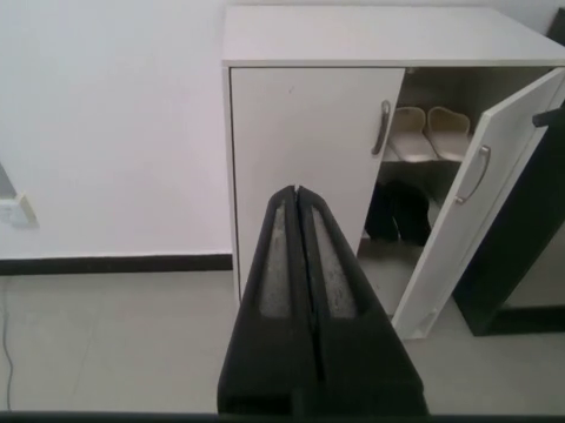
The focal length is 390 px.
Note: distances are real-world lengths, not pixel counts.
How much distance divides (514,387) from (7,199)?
1.534 metres

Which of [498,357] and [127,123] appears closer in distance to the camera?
[127,123]

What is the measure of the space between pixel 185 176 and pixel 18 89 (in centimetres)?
43.2

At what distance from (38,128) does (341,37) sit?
2.484 ft

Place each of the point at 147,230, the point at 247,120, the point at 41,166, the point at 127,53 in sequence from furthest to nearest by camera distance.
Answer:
the point at 147,230 → the point at 41,166 → the point at 127,53 → the point at 247,120

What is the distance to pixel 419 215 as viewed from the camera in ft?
3.284

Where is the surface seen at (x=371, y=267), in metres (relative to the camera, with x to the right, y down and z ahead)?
(0.267, 0.169, 1.174)

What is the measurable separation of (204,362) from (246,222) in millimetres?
559

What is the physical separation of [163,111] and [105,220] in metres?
0.423

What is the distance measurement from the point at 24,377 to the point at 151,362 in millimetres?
349

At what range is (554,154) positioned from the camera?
0.880 metres

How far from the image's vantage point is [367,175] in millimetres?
722

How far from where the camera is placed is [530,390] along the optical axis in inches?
44.42

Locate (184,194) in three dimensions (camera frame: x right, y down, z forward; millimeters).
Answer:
(-281, -49, 1098)

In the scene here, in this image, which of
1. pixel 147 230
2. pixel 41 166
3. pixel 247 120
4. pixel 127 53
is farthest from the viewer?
pixel 147 230

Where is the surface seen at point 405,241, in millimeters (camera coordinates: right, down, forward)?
(298, 73, 950)

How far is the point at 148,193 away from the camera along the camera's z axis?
1.083m

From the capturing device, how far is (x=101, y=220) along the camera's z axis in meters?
1.136

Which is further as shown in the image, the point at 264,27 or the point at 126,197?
the point at 126,197

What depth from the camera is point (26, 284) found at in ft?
4.057

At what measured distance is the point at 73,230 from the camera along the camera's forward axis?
3.777ft

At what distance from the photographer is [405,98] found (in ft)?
3.162

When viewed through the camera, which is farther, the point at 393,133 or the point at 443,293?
the point at 443,293
